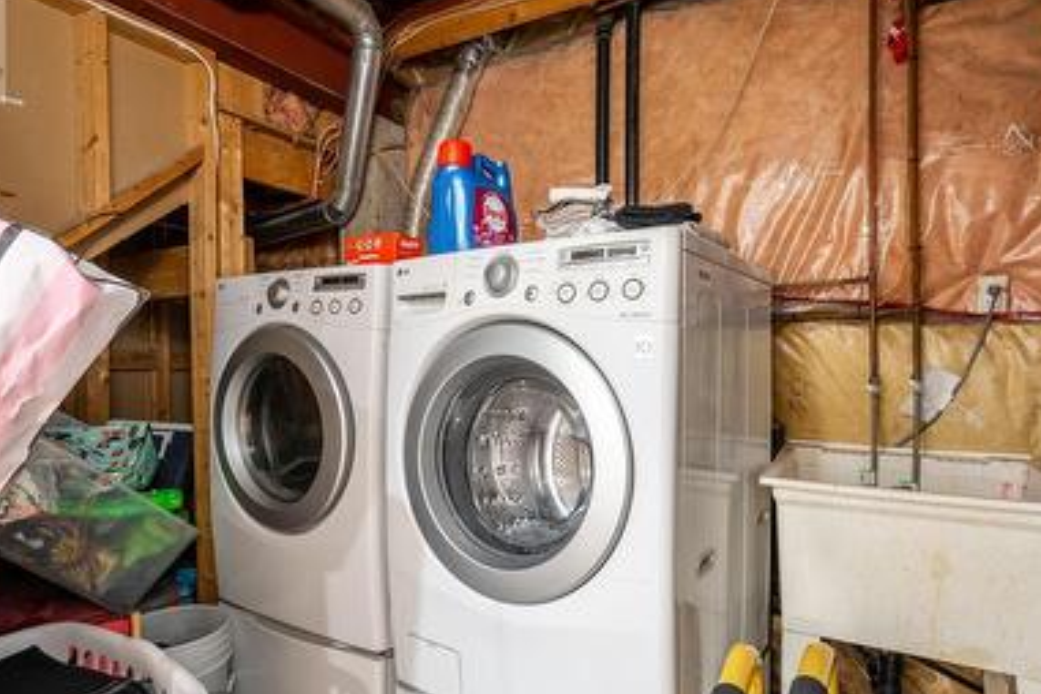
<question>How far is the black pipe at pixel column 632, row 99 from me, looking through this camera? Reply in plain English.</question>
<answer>I'd say 6.3 feet.</answer>
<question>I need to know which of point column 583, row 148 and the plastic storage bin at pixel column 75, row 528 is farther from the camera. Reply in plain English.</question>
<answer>It's point column 583, row 148.</answer>
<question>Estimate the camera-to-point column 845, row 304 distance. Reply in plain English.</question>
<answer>5.5 feet from the camera.</answer>
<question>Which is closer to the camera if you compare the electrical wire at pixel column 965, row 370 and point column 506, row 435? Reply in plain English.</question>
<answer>Point column 506, row 435, it seems.</answer>
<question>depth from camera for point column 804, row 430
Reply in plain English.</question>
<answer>I'd estimate 5.7 feet.</answer>
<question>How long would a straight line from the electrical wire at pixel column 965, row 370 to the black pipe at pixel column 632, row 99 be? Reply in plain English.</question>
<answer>About 3.3 feet, straight-line.</answer>
